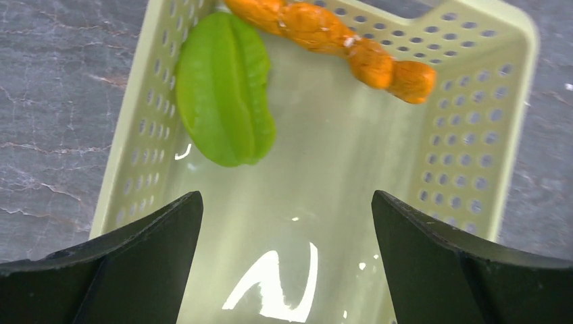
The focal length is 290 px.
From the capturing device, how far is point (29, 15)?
0.609ft

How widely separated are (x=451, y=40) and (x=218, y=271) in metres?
0.228

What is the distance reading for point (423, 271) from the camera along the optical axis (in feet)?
0.304

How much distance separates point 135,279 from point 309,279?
0.166m

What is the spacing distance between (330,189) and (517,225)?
19.5 centimetres

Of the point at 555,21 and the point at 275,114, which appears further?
the point at 555,21

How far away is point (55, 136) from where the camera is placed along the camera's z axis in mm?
191

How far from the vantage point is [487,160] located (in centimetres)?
17.3

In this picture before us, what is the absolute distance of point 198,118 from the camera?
0.164 meters

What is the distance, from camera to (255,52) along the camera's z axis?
175 millimetres

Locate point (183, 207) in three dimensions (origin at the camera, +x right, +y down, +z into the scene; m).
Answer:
(-0.045, 0.019, 0.121)

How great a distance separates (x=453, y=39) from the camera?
191mm

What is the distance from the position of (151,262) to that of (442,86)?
227mm

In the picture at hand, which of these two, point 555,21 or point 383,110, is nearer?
point 383,110

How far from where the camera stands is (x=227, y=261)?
21.4 centimetres

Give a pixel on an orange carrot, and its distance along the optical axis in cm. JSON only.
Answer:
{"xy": [338, 44], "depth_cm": 17.2}

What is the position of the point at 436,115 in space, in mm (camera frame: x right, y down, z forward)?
(111, -37, 223)

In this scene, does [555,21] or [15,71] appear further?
[555,21]
